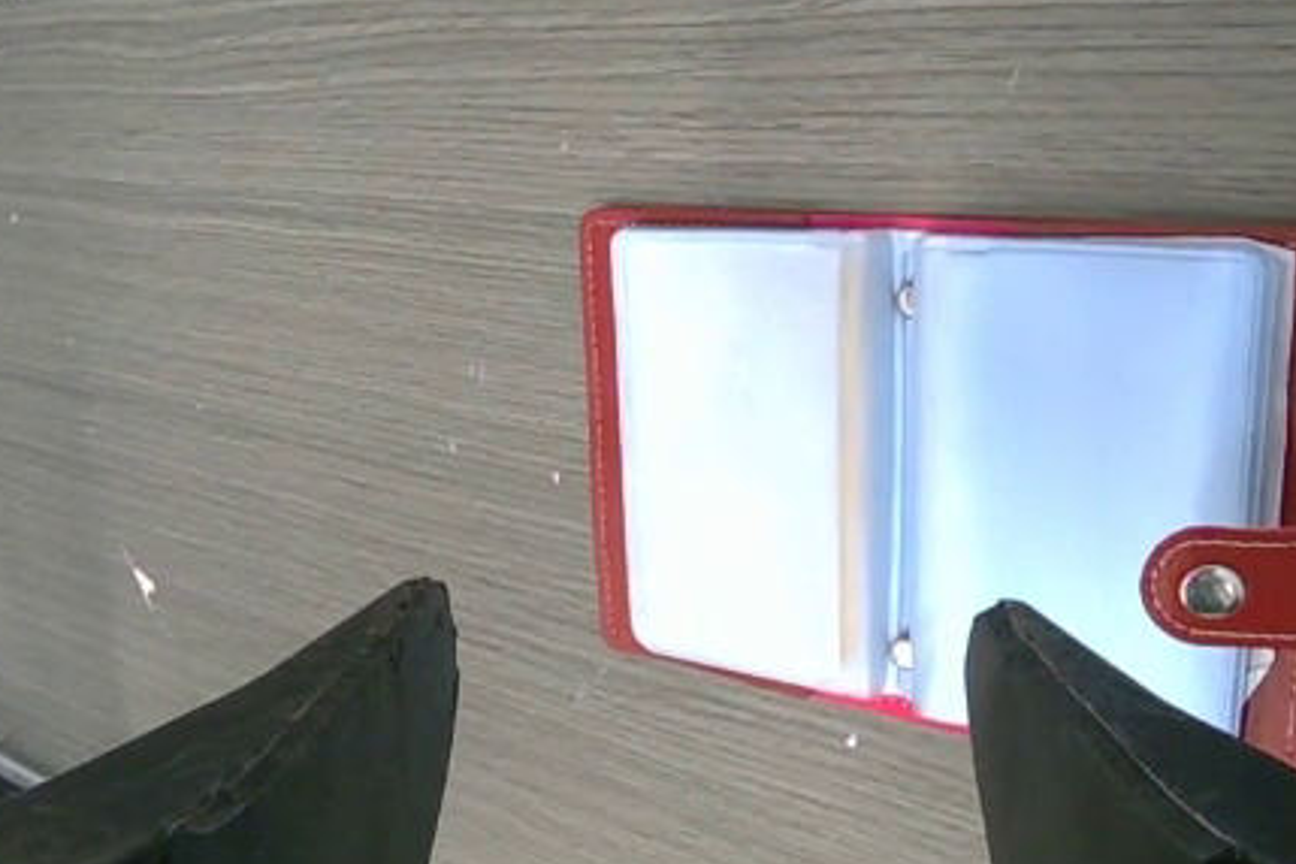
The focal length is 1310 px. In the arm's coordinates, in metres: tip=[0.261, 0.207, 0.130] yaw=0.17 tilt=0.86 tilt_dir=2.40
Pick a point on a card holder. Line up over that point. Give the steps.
Card holder: pixel (1267, 590)
Where the gripper would land: (1063, 453)
Error right in the image ≈ 0.040 m
Error up in the image ≈ -0.013 m
Image right, in the arm's axes = (cos(yaw), sin(yaw)) = (cos(0.17), sin(0.17)) = (0.986, 0.169)
Image up, in the arm's axes = (-sin(yaw), cos(yaw)) = (-0.169, 0.986)
Move = error right × image right + error up × image up = 0.040 × (0.986, 0.169) + (-0.013) × (-0.169, 0.986) = (0.042, -0.006) m
Goal = tip + move = (0.261, 0.207) + (0.042, -0.006) = (0.303, 0.201) m
Length of the move = √(0.042² + (-0.006)²) = 0.042 m
Lined up to begin with (within 0.02 m)? 0.042 ≥ 0.02, so no
